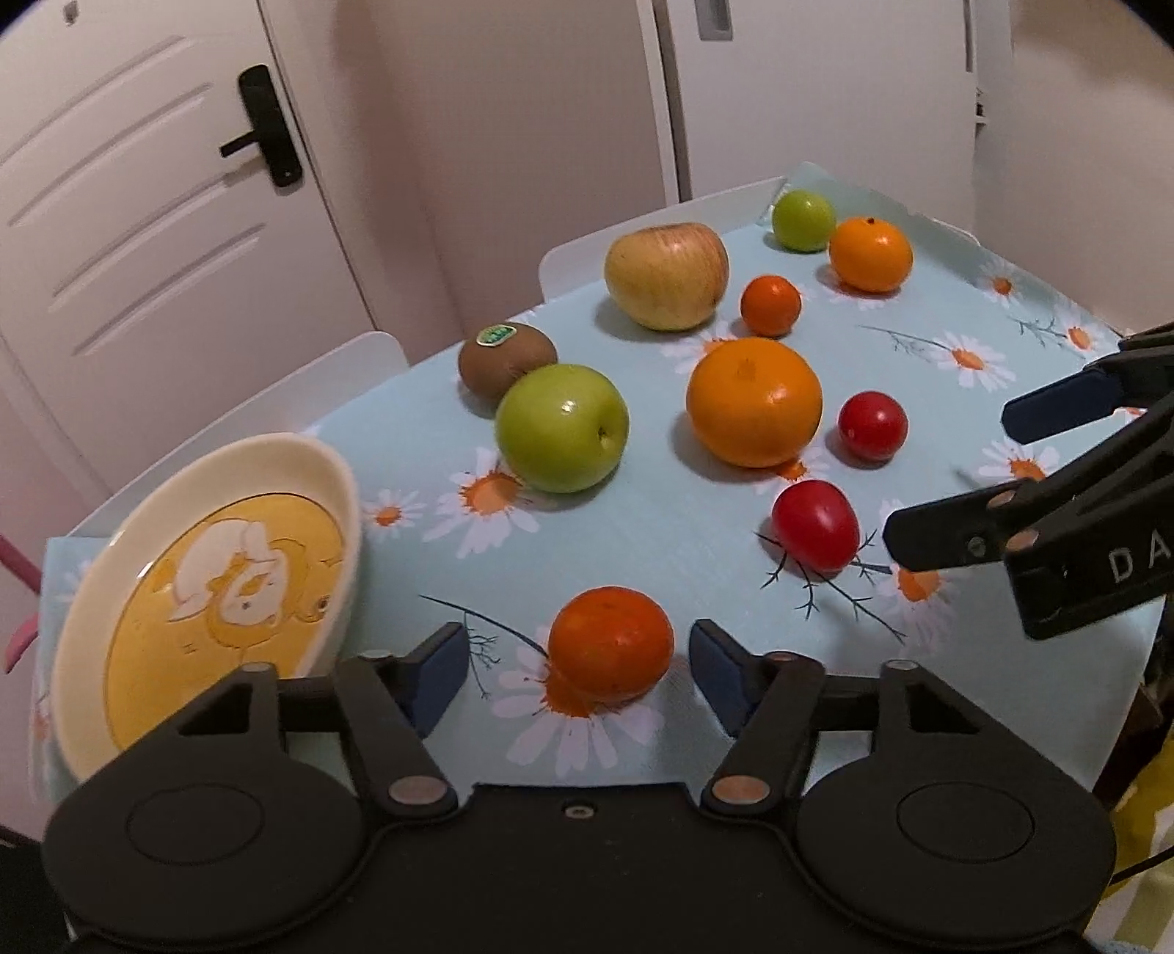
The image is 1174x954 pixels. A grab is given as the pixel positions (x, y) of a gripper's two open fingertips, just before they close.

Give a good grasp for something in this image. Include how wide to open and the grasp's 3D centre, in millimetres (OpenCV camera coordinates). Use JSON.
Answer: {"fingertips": [[466, 467], [671, 425]], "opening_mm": 89, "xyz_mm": [-5, -26, 229]}

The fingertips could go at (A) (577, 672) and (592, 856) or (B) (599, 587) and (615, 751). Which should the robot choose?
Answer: B

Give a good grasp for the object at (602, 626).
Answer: [[529, 683], [707, 638]]

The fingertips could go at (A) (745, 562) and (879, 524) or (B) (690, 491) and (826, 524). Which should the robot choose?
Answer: A

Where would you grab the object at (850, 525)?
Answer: [[742, 521], [882, 558]]

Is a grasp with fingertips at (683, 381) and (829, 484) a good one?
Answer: Yes

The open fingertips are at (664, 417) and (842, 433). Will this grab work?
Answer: Yes

